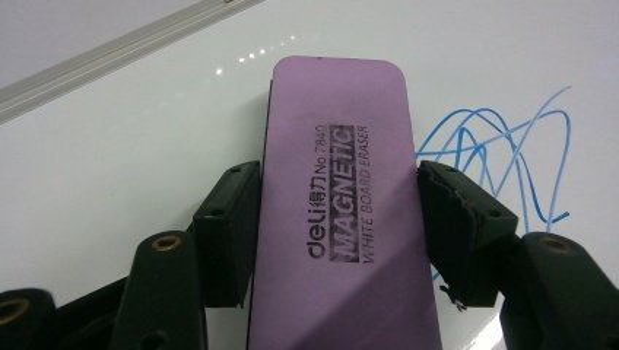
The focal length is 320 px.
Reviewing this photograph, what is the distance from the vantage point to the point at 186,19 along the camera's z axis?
164 mm

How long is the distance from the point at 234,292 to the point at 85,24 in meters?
0.18

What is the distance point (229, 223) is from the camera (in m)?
0.07

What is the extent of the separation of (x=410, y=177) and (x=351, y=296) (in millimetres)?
38

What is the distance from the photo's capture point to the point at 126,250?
11.5 centimetres

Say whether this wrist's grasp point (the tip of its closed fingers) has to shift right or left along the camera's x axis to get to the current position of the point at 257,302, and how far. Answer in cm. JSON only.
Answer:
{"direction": "left", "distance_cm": 2.2}

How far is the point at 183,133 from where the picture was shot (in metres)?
0.14

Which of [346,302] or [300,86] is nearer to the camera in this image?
[346,302]

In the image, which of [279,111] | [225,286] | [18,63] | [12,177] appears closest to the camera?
[225,286]

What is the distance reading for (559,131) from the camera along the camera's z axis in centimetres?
14.9

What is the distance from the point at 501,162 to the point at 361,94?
0.08m

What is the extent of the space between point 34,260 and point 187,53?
0.11 m

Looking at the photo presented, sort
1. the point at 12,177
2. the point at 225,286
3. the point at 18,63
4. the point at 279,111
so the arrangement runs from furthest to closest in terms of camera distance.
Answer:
the point at 18,63
the point at 12,177
the point at 279,111
the point at 225,286

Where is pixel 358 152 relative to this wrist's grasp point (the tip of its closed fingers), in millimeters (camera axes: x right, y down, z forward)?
(5, -14, -19)

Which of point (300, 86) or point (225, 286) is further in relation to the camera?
point (300, 86)

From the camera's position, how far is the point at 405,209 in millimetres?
88

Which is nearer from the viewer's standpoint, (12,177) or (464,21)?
(12,177)

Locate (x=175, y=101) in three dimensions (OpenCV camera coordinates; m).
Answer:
(-0.061, -0.034, 0.144)

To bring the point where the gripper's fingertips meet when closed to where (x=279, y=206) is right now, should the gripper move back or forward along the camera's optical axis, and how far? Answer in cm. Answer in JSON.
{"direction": "back", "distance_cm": 2.8}

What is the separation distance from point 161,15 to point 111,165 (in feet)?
0.33

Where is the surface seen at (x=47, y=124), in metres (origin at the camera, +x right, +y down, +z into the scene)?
(-0.113, -0.022, 0.136)

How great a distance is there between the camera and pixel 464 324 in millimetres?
109

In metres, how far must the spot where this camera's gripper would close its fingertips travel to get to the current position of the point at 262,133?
0.05

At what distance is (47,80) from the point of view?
14.3 cm

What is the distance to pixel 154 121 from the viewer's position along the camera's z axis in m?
0.14

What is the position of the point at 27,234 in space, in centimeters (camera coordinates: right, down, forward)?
(-10.4, 2.2, 11.6)
